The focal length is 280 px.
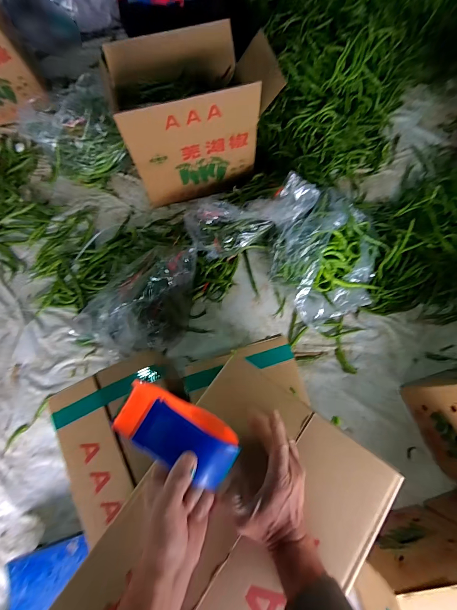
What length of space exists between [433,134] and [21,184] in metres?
2.210

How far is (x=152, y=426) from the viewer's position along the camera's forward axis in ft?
1.094

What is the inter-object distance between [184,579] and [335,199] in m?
1.211

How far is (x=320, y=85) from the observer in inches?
55.01

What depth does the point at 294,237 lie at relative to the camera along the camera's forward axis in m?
1.116

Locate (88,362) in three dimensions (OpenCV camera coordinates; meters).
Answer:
(-0.586, 0.242, 1.184)

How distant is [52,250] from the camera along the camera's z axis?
4.306 feet

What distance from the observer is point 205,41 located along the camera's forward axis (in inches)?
44.28

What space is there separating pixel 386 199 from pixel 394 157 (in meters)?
0.277

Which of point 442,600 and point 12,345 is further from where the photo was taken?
point 12,345

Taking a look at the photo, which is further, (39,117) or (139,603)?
(39,117)

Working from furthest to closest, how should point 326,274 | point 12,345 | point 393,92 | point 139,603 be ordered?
1. point 393,92
2. point 12,345
3. point 326,274
4. point 139,603

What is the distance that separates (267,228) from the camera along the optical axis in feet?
3.845

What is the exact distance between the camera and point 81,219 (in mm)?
1378

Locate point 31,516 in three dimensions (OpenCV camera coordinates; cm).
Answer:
(-73.4, 78.4, 104.8)

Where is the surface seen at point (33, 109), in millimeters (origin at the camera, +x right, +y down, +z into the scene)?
(-871, -872, 1261)

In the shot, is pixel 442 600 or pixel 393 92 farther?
pixel 393 92

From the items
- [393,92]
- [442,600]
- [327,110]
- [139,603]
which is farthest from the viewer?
[393,92]

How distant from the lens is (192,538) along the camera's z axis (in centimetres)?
32.1

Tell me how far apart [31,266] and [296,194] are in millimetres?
1221

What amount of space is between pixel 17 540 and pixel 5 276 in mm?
1090

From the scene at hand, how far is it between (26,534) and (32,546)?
5.5 cm

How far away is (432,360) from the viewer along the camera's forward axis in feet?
3.696
